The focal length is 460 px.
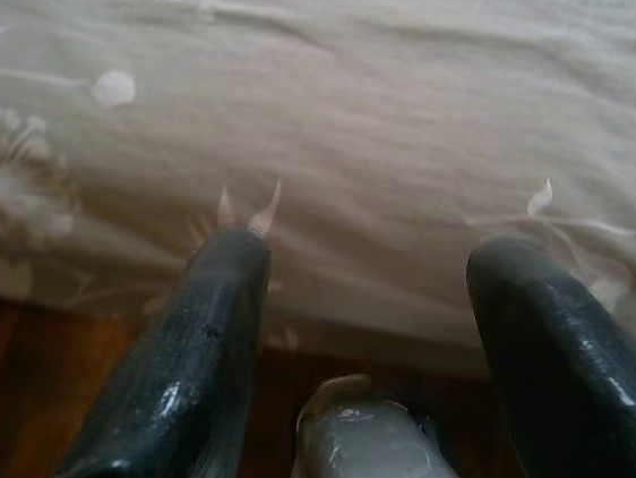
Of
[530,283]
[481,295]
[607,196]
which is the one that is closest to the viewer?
[530,283]

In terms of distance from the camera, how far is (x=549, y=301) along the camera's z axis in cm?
6.8

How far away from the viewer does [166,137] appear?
0.221 m

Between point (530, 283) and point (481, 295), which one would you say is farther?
point (481, 295)

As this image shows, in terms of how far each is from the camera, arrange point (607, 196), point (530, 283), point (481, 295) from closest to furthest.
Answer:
point (530, 283)
point (481, 295)
point (607, 196)

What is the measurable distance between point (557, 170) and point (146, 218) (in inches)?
8.00

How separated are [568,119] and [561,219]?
0.051 m

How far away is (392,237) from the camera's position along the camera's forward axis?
22.0 cm

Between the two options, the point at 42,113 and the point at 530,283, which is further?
the point at 42,113

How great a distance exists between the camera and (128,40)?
0.750ft

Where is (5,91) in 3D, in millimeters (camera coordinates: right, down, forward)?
(-152, -72, 224)

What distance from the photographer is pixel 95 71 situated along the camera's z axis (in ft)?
0.739

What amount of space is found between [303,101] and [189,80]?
5.7 cm

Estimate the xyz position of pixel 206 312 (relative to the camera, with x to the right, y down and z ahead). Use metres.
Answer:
(-0.016, 0.010, 0.064)

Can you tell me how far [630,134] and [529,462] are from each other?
0.687 feet

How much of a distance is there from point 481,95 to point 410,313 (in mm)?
117

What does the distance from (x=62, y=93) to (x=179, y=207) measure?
7.9 cm

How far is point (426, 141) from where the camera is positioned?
0.219 m

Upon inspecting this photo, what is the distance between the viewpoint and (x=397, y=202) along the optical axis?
21.7 centimetres

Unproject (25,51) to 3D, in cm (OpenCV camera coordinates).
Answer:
(-14.4, -9.2, 22.7)

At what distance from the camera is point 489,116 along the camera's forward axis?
22.1 centimetres

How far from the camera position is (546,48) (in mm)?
230
